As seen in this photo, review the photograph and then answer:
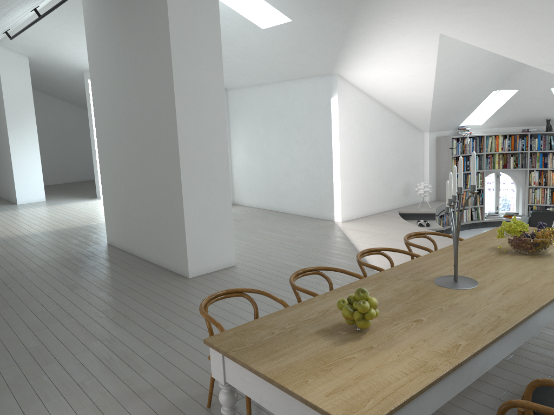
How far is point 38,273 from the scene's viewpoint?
253 inches

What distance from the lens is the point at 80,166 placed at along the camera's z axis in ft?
57.8

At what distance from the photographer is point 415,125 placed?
977 cm

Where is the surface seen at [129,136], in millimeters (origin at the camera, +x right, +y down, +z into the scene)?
(-2056, -784, 6686)

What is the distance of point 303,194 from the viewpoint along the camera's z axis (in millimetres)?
9314

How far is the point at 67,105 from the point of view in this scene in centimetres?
1718

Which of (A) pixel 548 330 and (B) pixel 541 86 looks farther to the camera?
(B) pixel 541 86

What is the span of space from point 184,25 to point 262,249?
327 cm

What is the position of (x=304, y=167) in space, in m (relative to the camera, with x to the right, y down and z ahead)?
(0.53, -0.50, 9.17)

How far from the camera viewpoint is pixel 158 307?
5.00 meters

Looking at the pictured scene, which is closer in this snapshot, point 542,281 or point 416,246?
point 542,281

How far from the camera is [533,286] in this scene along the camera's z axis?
291 centimetres

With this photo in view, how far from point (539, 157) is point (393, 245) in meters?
5.32

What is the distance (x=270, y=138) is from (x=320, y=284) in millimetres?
4917

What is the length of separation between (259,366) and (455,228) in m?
1.58

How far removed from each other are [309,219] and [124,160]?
362 cm

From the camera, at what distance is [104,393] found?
11.3 feet

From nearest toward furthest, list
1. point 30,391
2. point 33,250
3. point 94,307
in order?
point 30,391 → point 94,307 → point 33,250

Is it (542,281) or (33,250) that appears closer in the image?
(542,281)

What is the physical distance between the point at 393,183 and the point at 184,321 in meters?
6.06

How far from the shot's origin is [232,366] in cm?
230

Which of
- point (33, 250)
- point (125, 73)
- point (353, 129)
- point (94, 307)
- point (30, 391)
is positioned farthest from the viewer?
point (353, 129)

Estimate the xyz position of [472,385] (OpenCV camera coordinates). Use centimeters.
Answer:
(135, 133, 330)
